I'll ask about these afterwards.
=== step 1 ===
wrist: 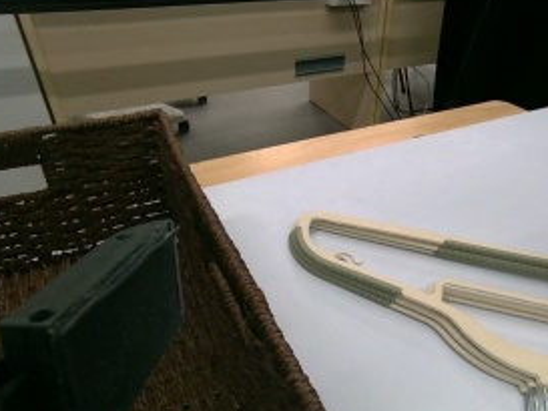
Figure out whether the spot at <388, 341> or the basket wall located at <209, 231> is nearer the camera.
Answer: the basket wall located at <209, 231>
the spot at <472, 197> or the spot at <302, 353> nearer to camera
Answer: the spot at <302, 353>
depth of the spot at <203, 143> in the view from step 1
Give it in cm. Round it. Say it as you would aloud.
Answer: one hundred ninety-one centimetres
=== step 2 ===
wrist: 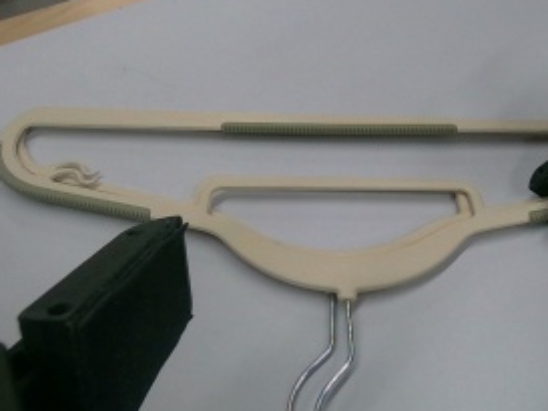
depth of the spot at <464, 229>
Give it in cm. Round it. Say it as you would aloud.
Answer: twenty-two centimetres
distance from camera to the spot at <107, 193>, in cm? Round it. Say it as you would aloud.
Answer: twenty-five centimetres
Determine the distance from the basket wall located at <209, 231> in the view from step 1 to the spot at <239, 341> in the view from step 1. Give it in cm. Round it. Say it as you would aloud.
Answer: six centimetres
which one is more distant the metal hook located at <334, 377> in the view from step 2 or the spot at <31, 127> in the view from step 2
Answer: the spot at <31, 127> in the view from step 2
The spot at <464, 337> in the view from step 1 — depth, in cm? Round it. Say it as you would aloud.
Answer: thirty centimetres
